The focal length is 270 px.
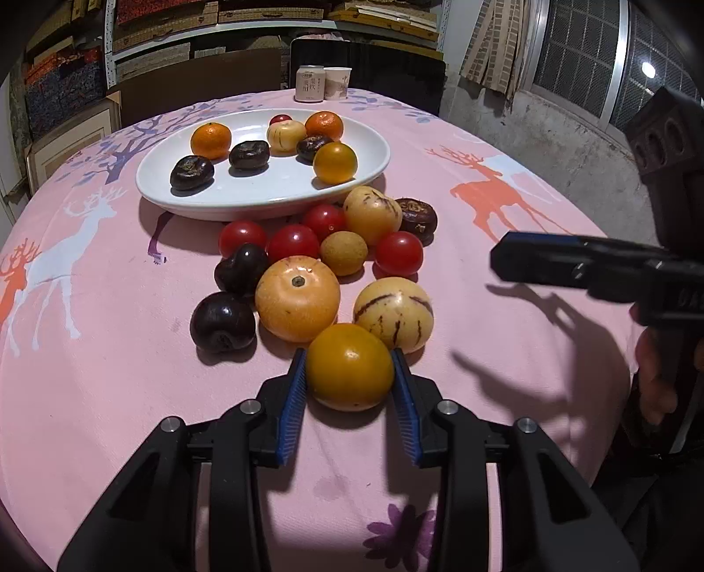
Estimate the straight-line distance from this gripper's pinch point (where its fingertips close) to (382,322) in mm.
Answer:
29

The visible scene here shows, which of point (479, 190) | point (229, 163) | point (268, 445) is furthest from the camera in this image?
point (479, 190)

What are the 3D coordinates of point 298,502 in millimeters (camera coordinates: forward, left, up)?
(84, 20, -87)

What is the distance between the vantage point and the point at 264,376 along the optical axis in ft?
0.398

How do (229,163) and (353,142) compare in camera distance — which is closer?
(229,163)

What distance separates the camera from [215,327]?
4.42 inches

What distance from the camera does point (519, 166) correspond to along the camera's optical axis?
14.28 inches

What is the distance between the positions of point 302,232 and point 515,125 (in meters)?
1.633

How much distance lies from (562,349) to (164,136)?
23.17 inches

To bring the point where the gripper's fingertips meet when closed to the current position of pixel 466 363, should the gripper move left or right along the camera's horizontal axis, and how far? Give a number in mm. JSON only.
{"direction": "right", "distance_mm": 66}

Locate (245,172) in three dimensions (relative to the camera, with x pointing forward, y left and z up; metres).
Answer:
(0.233, 0.100, 0.115)

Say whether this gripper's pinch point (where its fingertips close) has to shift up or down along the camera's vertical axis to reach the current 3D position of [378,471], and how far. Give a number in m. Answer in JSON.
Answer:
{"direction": "down", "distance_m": 0.043}

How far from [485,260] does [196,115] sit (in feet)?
1.912

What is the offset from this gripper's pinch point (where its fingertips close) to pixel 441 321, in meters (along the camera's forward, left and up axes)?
(0.024, -0.056, 0.016)

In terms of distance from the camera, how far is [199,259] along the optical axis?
16.4 centimetres

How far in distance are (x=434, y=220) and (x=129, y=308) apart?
0.735ft

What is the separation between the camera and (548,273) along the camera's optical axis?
8.5 centimetres

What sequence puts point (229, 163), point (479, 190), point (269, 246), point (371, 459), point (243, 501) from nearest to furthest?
point (243, 501)
point (371, 459)
point (269, 246)
point (229, 163)
point (479, 190)

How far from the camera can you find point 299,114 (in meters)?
0.309

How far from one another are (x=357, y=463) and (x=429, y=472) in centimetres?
3.3

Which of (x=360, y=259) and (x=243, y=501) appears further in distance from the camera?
(x=360, y=259)

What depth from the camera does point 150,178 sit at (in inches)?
7.34

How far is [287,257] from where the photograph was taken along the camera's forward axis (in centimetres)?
14.8

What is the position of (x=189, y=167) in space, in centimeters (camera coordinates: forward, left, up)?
(19.5, 14.2, 11.0)

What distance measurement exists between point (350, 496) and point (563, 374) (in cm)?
15.0

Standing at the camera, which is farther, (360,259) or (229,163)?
(229,163)

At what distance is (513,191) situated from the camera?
0.303 meters
